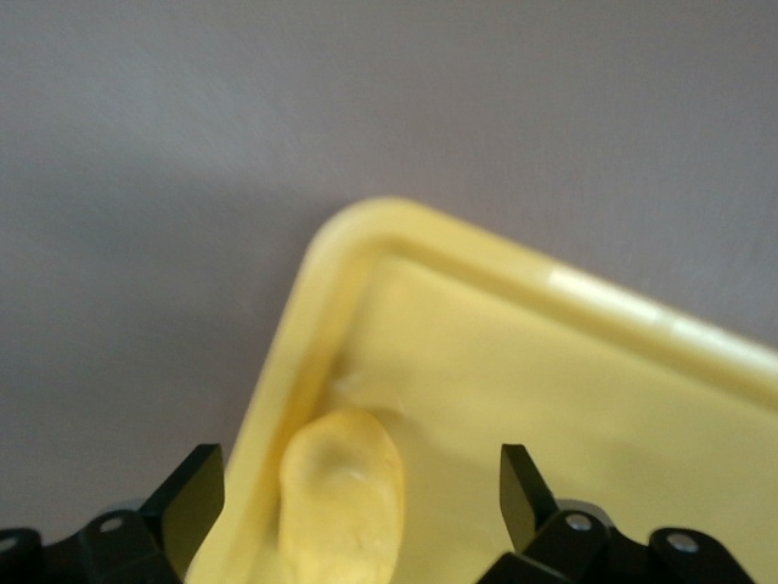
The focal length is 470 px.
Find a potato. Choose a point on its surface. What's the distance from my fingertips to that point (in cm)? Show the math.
Where the fingertips would meet: at (363, 475), depth ≈ 16.4 cm
Potato: at (343, 499), depth ≈ 18.7 cm
Forward = object depth - fingertip depth = 18.7 - 16.4 = 2.3 cm
Right of the fingertips ≈ -0.9 cm
Down from the fingertips ≈ 1.8 cm
Total distance = √(forward² + right² + down²) = √(2.3² + (-0.9)² + 1.8²) = 3.1 cm
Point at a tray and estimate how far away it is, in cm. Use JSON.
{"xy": [584, 402], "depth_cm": 22.0}
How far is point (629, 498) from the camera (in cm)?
22.3
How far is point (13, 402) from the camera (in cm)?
26.0
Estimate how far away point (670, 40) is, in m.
0.200
